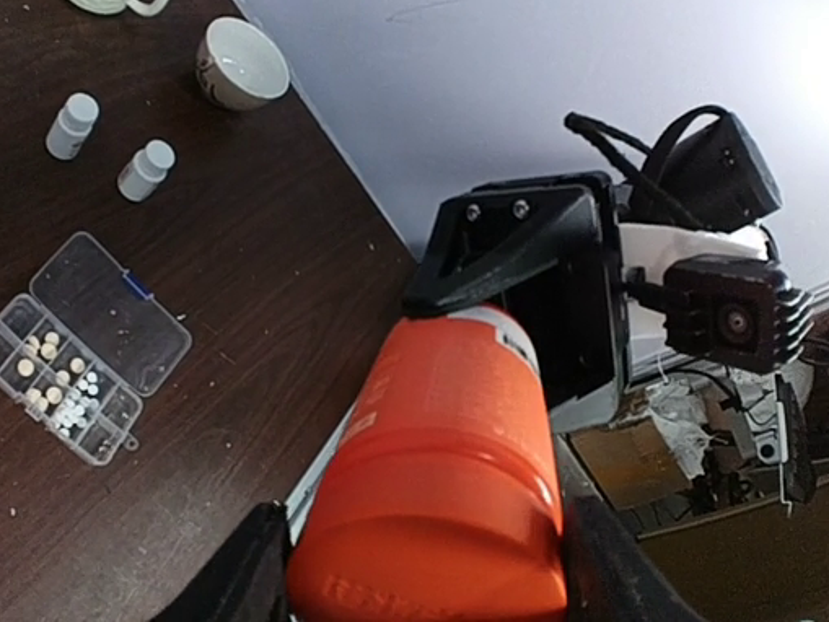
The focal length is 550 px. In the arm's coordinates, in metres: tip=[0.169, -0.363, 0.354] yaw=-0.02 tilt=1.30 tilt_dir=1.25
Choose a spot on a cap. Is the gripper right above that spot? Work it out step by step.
Cap: pixel (429, 556)
Going straight down, the gripper lands at: (424, 531)
Error right in the picture ~ -0.012 m
Error up in the picture ~ -0.008 m
Picture right, in the arm's axes = (cos(yaw), sin(yaw)) = (cos(-0.02), sin(-0.02)) = (1.000, -0.020)
Picture up, in the arm's axes = (-sin(yaw), cos(yaw)) = (0.020, 1.000)
Move = error right * picture right + error up * picture up = -0.012 * (1.000, -0.020) + (-0.008) * (0.020, 1.000) = (-0.012, -0.008) m
New position = tip + move = (0.169, -0.363) + (-0.012, -0.008) = (0.157, -0.371) m
Length of the move = sqrt((-0.012)**2 + (-0.008)**2) = 0.014 m
Lined up (within 0.02 m)? 0.014 < 0.02, so yes
